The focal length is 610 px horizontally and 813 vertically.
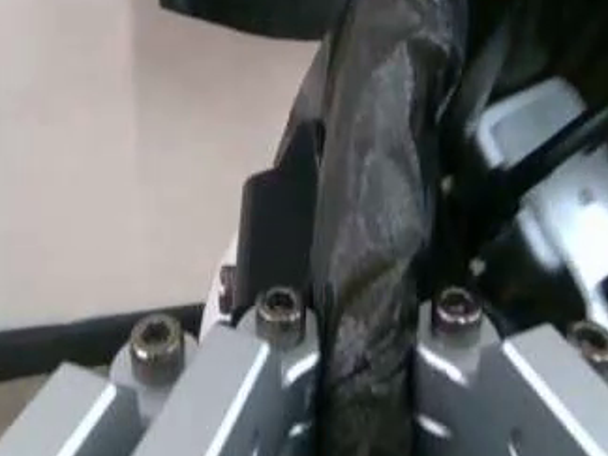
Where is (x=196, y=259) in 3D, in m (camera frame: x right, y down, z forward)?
(-0.110, 0.023, 0.626)

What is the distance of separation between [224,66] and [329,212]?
43.7 cm

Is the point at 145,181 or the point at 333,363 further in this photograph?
the point at 145,181

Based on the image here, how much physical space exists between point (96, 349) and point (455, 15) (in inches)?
23.62

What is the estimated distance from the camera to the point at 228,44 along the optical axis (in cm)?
50.9

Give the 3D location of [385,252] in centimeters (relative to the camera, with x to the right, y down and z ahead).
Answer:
(1.3, 0.3, 9.4)

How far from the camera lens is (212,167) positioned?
0.571m

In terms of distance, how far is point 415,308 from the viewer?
0.096 meters

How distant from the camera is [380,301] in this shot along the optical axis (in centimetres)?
9.3

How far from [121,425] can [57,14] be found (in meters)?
0.423

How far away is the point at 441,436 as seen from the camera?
0.093 meters

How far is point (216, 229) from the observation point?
614 millimetres

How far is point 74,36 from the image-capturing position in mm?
460

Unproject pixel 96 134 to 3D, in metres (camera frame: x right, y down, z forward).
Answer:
(-0.178, -0.061, 0.513)

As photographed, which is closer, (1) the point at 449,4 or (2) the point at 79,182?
(1) the point at 449,4

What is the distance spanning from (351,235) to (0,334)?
58.8cm

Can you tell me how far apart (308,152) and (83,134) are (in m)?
0.427

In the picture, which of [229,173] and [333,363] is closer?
[333,363]

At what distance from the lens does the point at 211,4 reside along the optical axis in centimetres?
37.9

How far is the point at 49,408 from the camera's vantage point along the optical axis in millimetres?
78

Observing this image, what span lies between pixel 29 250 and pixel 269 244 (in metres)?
0.503
